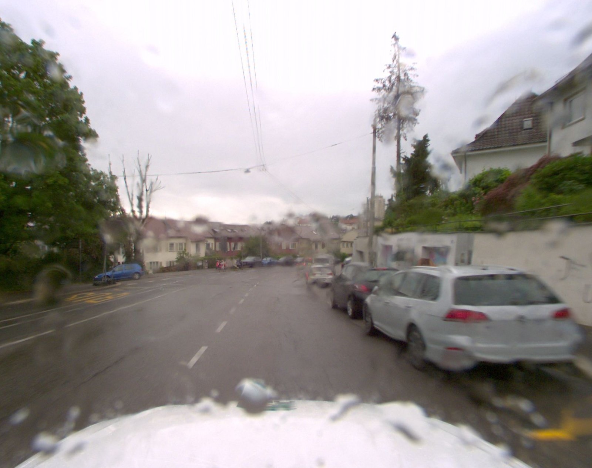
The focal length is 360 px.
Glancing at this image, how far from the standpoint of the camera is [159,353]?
5.93 meters

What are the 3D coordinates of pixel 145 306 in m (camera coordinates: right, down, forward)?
(-5.34, 2.50, 12.00)

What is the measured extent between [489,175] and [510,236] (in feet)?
44.6

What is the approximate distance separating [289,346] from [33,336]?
211 inches

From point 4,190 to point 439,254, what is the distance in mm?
17496

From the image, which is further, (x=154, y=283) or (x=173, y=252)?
(x=173, y=252)

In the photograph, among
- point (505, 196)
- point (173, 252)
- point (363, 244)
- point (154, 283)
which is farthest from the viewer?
point (173, 252)

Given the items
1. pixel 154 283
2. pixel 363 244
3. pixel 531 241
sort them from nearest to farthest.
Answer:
pixel 531 241 → pixel 154 283 → pixel 363 244

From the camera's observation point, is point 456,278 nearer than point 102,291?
Yes

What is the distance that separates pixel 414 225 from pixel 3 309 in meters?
18.0

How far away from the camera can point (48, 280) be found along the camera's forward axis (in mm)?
16849

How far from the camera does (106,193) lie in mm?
18346

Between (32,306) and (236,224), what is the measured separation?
203 feet

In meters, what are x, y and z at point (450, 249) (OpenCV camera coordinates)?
(5.62, 0.61, 13.90)

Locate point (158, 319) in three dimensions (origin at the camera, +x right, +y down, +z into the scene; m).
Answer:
(-3.76, 2.30, 9.27)

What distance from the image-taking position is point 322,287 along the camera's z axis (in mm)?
23079

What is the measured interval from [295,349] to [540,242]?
697cm

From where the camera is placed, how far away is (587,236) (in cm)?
819

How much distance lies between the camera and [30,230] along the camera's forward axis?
57.9 ft

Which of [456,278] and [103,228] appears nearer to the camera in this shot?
[456,278]

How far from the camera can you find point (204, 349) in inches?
245

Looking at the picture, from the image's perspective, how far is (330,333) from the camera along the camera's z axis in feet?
25.4

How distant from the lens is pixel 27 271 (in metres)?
15.3
